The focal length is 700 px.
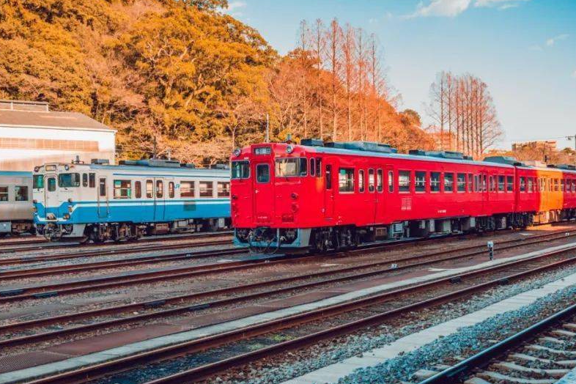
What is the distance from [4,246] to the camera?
87.7 ft

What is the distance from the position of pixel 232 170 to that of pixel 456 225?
12.7 metres

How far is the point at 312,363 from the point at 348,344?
1.19 m

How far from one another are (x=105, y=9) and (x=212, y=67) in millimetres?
11286

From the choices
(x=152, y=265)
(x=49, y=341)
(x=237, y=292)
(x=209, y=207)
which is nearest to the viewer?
(x=49, y=341)

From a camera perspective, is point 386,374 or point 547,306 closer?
point 386,374

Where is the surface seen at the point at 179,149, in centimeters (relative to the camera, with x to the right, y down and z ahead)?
(-799, -315, 5110)

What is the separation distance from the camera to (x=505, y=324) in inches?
408

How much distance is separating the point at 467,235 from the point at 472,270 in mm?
14147

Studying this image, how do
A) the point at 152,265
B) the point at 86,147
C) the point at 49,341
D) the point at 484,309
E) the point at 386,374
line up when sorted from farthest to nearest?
1. the point at 86,147
2. the point at 152,265
3. the point at 484,309
4. the point at 49,341
5. the point at 386,374

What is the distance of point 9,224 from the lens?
3264 cm

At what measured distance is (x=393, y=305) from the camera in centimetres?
1231

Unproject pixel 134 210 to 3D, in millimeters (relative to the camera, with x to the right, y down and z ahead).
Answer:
(-6238, 760, 28271)

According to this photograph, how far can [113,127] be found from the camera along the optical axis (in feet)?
174

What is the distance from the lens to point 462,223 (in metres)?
29.8

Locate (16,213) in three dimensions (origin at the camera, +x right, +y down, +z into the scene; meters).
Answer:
(-12.68, 1.01, 32.51)

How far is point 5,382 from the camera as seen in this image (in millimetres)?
7332

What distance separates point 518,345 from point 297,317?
11.0 ft

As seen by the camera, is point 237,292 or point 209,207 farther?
point 209,207

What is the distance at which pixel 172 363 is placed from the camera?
27.1ft

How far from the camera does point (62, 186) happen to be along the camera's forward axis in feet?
87.2

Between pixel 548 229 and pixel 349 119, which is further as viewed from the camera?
pixel 349 119

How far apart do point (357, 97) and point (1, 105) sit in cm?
2586
